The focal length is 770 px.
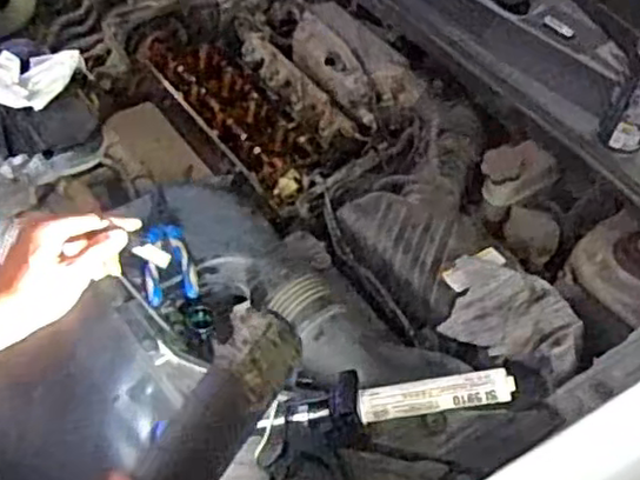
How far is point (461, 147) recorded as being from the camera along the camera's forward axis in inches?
46.82

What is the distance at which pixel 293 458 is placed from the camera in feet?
2.45

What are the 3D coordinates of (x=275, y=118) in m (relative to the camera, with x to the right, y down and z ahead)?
(-0.081, -0.224, 1.408)

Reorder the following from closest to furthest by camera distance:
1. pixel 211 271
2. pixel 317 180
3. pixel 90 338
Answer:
pixel 90 338
pixel 211 271
pixel 317 180

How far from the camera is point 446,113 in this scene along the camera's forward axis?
1.27 m

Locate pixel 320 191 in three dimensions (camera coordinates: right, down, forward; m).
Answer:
(0.001, -0.075, 1.175)

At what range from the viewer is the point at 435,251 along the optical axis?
105.8 centimetres

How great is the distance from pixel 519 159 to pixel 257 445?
0.60 metres

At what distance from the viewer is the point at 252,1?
67.73 inches

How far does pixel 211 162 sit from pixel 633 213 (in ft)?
2.33

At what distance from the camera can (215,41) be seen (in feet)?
5.18

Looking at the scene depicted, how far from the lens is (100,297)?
895 millimetres

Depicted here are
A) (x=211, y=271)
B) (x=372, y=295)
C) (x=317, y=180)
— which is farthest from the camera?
(x=317, y=180)

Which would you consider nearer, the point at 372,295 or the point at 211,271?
the point at 211,271

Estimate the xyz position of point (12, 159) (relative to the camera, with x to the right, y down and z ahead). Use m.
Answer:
(-0.407, -0.107, 1.018)

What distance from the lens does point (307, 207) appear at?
1.18 metres

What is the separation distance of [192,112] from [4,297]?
78.7 centimetres

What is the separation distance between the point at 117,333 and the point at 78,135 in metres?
0.39

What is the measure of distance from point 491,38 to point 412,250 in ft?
1.22

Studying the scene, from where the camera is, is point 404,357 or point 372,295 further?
point 372,295

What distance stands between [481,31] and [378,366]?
592 mm

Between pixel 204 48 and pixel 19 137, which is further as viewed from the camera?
pixel 204 48

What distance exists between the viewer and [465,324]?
98.3 cm
